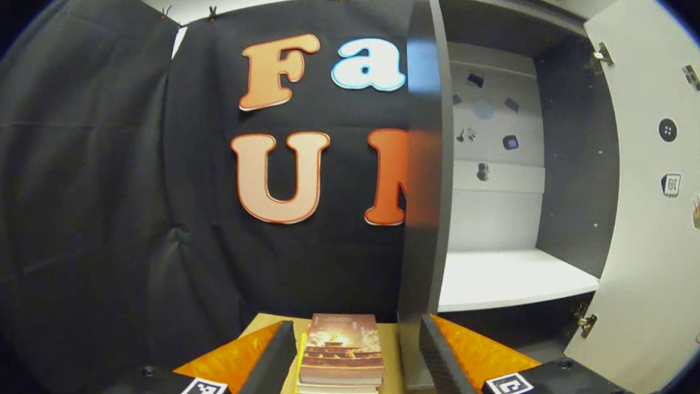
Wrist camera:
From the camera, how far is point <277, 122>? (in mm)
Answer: Roughly 768 mm
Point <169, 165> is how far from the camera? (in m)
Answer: Roughly 0.760 m
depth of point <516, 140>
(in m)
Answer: Roughly 0.568 m
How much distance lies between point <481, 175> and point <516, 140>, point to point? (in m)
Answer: Roughly 0.161 m
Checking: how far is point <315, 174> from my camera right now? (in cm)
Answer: Roughly 76.3 cm
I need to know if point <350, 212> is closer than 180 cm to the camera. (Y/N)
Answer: Y
